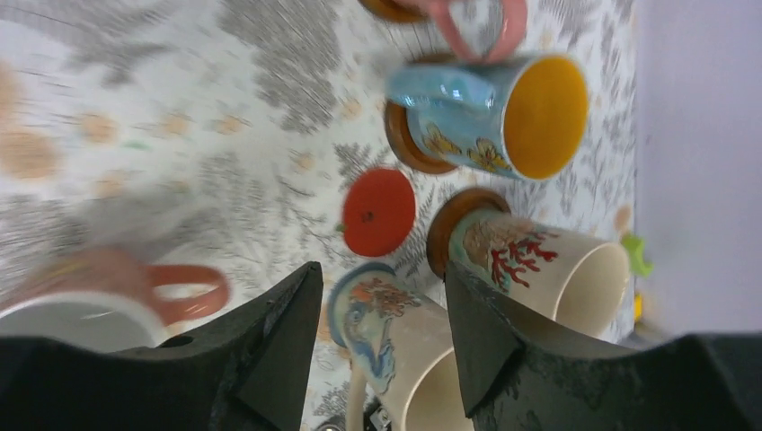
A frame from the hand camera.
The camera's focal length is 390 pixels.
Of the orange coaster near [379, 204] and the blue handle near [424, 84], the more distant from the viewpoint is the orange coaster.
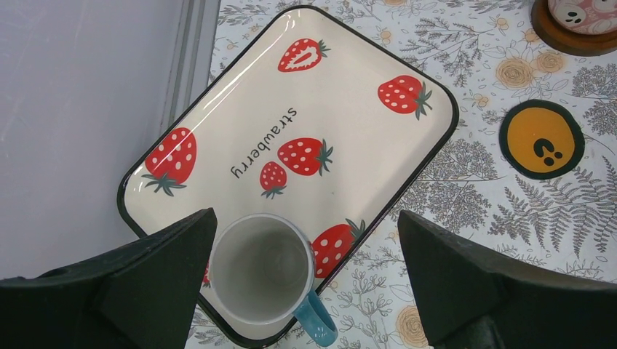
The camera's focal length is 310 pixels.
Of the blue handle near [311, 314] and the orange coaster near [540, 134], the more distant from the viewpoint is the orange coaster.
